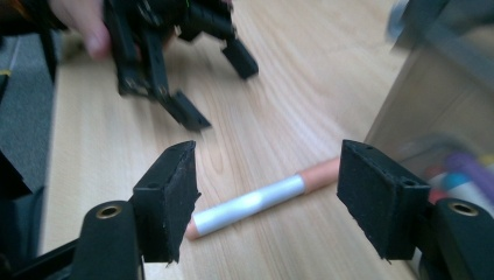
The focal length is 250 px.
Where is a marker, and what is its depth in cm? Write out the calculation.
Position in the image: (316, 177)
Endpoints: (259, 189), (266, 207)
Size in the image = sqrt((266 - 259)^2 + (207 - 189)^2) = 19 px
Physical size ≈ 1.4 cm
Distance from the camera = focal length * physical size / size in the image = 250 * 1.4 / 19 = 18.4 cm
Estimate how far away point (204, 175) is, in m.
0.20
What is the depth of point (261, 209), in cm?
17.8
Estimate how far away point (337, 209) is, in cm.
18.9
